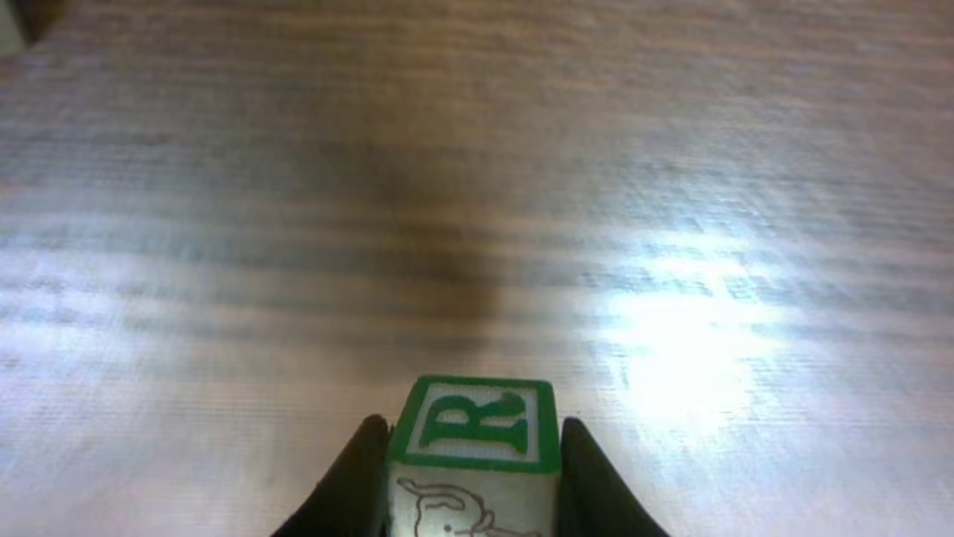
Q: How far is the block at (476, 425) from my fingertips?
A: The gap is 1.4 cm.
